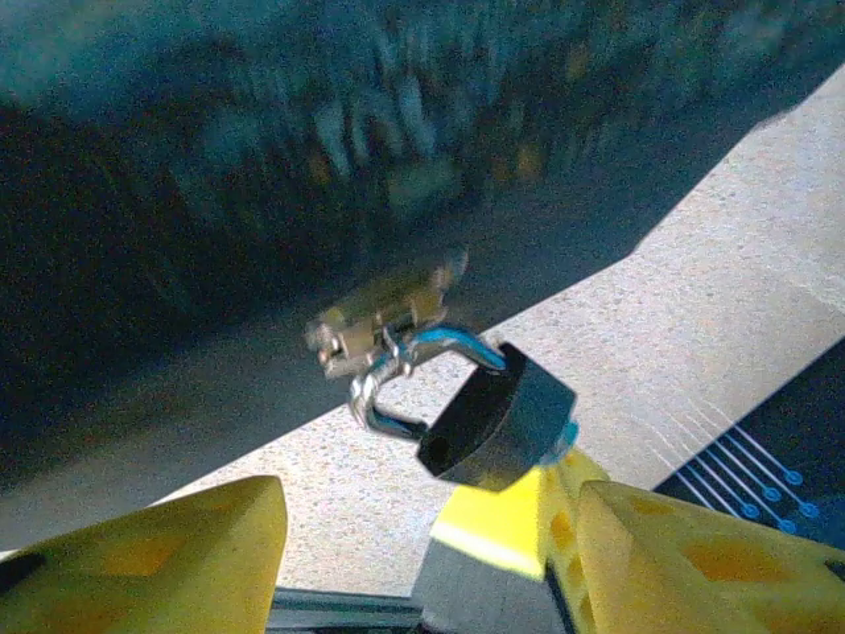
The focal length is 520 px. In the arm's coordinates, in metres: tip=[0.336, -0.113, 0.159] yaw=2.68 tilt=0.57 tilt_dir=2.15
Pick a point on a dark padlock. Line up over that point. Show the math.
Dark padlock: at (506, 419)
Going straight down, the gripper lands at: (236, 169)
Offset right in the image: about 0.020 m
Offset up in the image: about 0.007 m, after correcting for the viewing angle (in raw pixels, the point is below the landing spot)
Image right, in the arm's axes = (cos(yaw), sin(yaw)) = (cos(2.68), sin(2.68)) = (-0.895, 0.445)
Image up, in the arm's axes = (-sin(yaw), cos(yaw)) = (-0.445, -0.895)
Move = offset right * image right + offset up * image up = 0.020 * (-0.895, 0.445) + 0.007 * (-0.445, -0.895) = (-0.021, 0.003) m
Target = tip + move = (0.336, -0.113) + (-0.021, 0.003) = (0.315, -0.110) m
Distance to move = sqrt((-0.021)^2 + 0.003^2) = 0.021 m
Lined up before moving (within 0.02 m)? 0.021 >= 0.02, so no
